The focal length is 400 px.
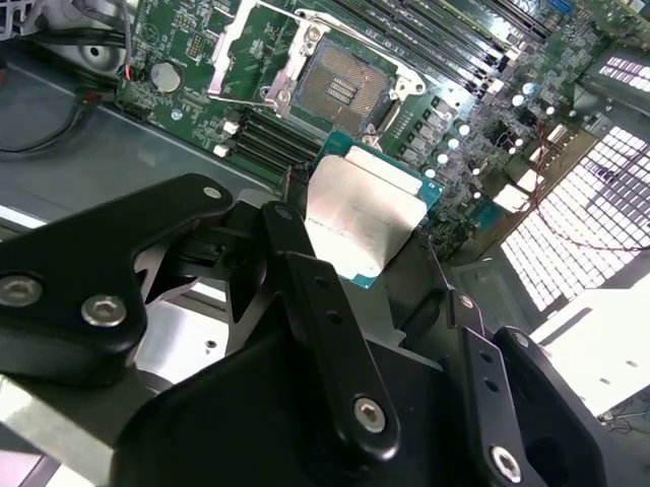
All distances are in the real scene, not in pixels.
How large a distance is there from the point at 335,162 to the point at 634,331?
0.498m

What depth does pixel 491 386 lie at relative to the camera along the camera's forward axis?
3.41 inches

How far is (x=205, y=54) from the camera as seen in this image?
0.274 metres

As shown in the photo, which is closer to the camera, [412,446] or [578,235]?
[412,446]

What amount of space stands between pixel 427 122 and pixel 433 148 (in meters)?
0.022

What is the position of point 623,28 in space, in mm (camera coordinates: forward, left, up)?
(230, -173, 122)

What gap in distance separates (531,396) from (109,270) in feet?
0.334

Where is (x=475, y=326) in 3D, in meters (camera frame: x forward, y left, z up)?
(0.110, -0.042, -0.024)

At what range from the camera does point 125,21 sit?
0.825ft

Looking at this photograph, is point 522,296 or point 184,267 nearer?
point 184,267

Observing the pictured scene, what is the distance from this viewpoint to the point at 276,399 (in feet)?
0.221

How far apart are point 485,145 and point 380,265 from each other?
0.648 ft

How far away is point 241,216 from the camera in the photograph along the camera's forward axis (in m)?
0.114

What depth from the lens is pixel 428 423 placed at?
0.077 meters

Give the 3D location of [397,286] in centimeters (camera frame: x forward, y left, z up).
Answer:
(15.1, -2.8, -1.7)

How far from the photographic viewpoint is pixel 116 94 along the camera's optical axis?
0.291 m

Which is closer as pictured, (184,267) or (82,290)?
(82,290)

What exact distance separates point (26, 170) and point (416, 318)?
0.214 m

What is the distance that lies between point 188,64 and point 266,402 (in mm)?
273

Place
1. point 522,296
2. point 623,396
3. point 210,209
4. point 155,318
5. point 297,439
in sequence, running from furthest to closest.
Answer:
point 623,396 → point 155,318 → point 522,296 → point 210,209 → point 297,439

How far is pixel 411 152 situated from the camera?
1.006 ft

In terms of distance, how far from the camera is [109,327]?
0.201 feet

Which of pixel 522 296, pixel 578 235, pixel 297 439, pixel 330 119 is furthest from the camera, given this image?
pixel 330 119
